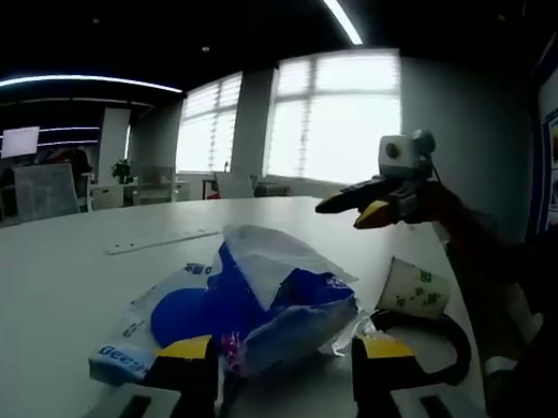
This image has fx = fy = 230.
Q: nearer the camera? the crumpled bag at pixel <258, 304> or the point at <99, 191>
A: the crumpled bag at pixel <258, 304>
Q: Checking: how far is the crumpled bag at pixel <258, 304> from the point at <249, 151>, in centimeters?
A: 336.8 centimeters
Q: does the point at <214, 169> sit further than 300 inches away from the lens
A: nope
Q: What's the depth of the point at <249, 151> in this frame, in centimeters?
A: 334.4 centimeters
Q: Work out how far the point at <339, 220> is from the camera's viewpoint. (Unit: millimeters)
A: 965 millimeters
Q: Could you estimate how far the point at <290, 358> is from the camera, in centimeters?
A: 13.6 centimeters
